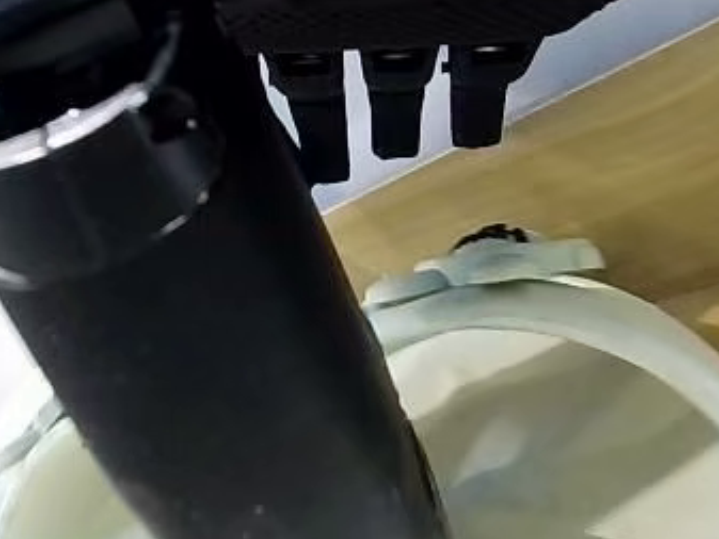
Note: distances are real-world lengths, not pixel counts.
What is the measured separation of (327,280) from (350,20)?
28 millimetres

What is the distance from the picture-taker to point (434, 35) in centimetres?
7.3

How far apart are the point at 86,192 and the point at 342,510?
45 mm

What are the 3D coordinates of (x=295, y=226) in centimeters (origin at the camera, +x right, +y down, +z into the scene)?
(-0.6, -0.4, 6.0)

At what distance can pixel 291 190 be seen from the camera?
60mm

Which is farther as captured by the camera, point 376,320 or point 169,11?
point 376,320

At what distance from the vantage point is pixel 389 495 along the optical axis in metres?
0.08

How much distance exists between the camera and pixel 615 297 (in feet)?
0.49

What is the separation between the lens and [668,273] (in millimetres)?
201

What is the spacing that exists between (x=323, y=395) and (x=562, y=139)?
15.6cm

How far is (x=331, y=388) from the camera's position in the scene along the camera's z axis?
0.215 feet

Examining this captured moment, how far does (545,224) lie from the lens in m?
0.21

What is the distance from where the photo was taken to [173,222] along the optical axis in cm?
5.0

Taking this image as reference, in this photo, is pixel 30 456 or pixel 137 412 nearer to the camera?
pixel 137 412

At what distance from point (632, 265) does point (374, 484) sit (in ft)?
0.51

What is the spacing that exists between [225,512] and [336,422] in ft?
0.05

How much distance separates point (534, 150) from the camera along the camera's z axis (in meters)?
0.20

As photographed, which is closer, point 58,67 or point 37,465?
point 58,67

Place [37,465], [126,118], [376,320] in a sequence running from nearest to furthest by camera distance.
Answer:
[126,118], [376,320], [37,465]

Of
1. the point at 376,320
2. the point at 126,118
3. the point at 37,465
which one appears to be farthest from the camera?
the point at 37,465

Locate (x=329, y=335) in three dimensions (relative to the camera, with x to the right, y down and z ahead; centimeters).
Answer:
(-0.3, 0.6, 6.4)

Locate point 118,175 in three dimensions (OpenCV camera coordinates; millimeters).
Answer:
(-18, -7, 47)

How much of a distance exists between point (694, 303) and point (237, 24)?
181mm
